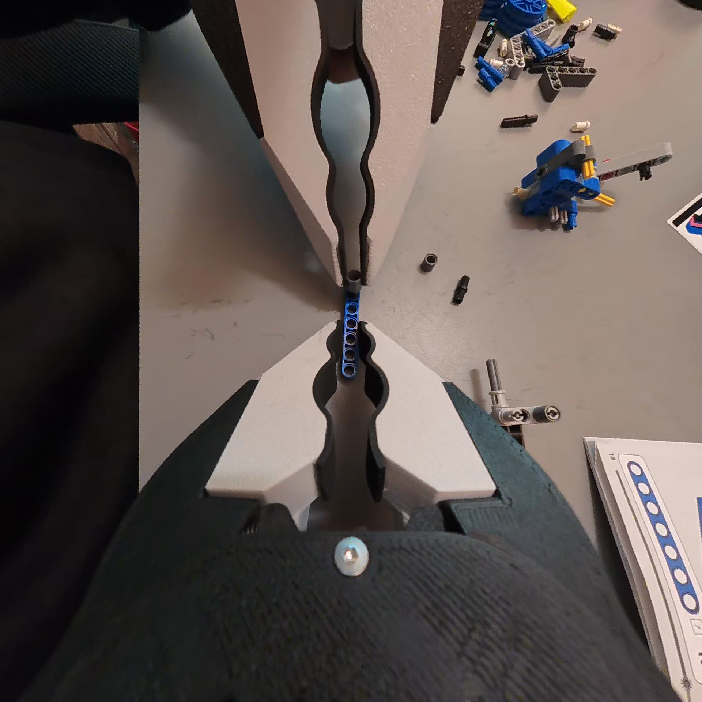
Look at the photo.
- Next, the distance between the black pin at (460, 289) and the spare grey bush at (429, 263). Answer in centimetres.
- 2.4 cm
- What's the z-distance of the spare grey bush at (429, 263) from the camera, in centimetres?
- 16.9 cm
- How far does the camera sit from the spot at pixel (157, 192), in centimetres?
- 16.9 cm
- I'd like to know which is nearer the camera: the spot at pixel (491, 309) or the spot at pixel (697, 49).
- The spot at pixel (491, 309)
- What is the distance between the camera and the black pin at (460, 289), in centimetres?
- 16.2 cm
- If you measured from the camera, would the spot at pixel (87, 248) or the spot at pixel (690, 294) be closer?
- The spot at pixel (87, 248)
